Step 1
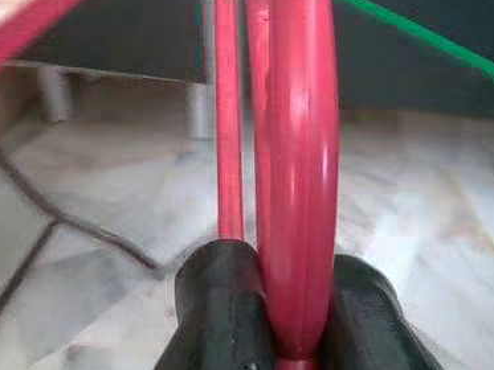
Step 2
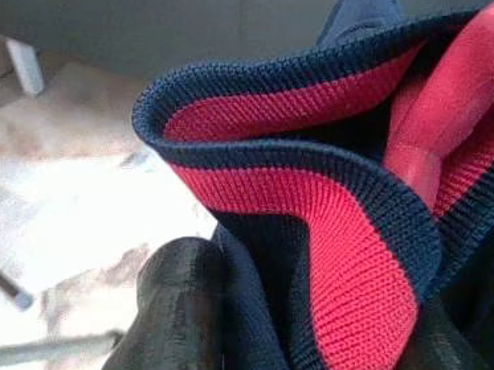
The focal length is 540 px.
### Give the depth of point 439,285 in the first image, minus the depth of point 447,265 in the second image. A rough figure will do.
1.00 m

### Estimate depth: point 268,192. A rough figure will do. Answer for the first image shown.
0.07 m

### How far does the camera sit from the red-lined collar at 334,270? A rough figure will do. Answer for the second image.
0.06 m

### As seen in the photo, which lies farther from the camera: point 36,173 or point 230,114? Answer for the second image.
Point 36,173

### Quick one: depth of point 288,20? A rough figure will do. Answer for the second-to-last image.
0.07 m

